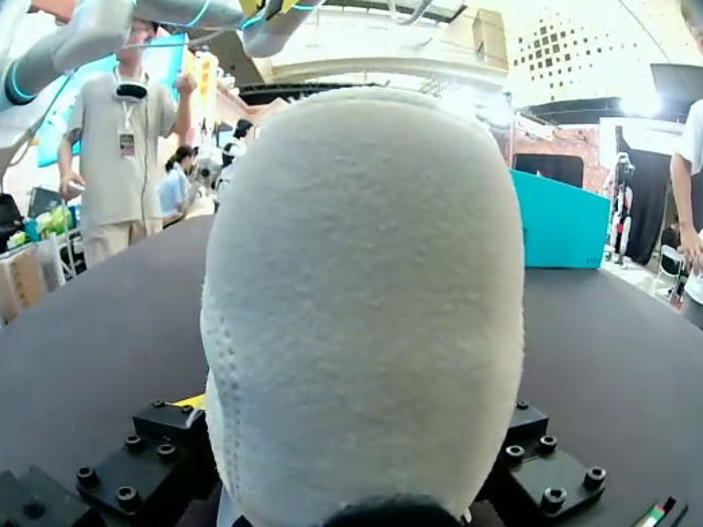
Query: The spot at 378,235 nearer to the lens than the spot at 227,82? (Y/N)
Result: Y
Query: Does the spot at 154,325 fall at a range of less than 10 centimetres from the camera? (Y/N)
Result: N
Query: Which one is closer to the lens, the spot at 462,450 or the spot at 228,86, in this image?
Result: the spot at 462,450
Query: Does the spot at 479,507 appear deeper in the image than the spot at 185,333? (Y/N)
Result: N
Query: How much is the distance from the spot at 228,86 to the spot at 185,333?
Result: approximately 648.3 centimetres
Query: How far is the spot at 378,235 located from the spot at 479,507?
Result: approximately 11.1 centimetres
